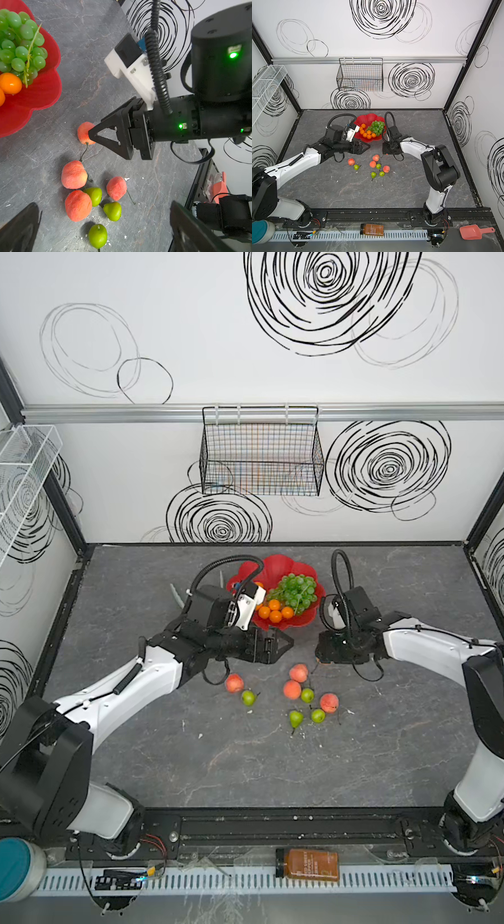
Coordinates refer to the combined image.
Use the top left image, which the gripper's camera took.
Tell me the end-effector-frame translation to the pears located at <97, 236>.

left 10 mm; down 157 mm; forward 68 mm

